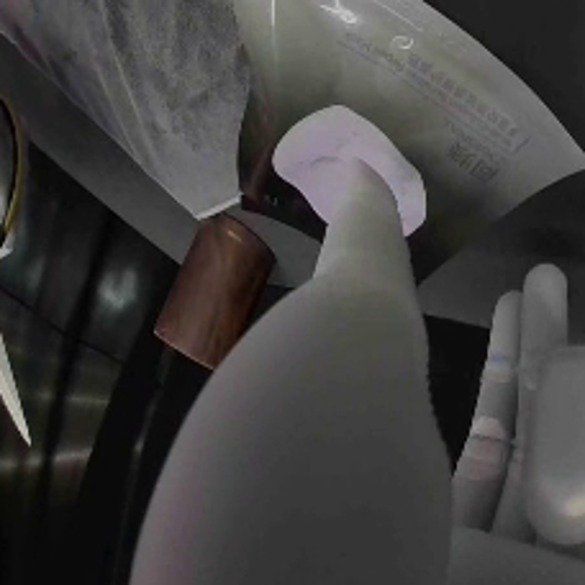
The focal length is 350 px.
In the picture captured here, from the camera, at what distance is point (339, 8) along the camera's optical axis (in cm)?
10.3

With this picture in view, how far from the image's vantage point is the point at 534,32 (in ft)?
0.24

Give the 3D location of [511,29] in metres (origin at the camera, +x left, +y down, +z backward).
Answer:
(-0.056, -0.064, -0.076)

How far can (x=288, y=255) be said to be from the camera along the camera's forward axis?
346 mm

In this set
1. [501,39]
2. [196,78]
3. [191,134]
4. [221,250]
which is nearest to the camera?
[501,39]

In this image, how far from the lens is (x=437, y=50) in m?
0.10

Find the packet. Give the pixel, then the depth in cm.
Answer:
(409,62), 10.4 cm

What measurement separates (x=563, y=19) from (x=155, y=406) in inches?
56.37

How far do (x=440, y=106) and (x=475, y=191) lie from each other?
0.04m

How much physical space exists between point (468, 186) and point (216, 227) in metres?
0.26

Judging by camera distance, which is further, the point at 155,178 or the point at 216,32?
the point at 155,178

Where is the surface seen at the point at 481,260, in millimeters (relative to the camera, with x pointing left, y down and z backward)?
(-103, -17, -172)

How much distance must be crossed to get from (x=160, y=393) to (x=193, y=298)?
1087 mm

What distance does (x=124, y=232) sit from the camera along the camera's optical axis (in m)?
1.11

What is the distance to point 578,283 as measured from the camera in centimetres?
13.2

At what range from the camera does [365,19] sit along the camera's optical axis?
10.1cm

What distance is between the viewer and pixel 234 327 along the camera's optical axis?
1.134ft

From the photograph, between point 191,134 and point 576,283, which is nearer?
point 576,283
